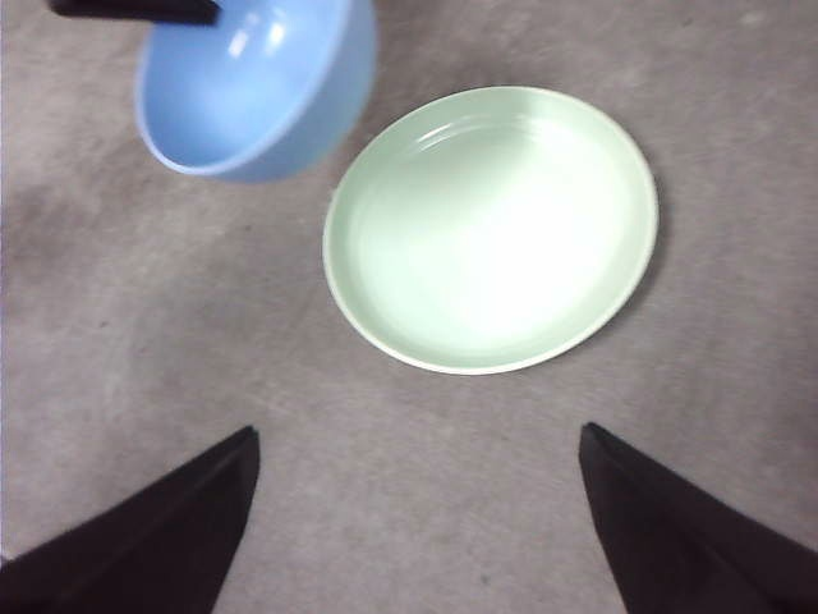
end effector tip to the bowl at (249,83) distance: 283 mm
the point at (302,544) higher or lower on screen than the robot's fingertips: lower
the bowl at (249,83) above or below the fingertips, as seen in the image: above
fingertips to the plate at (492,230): 260 mm
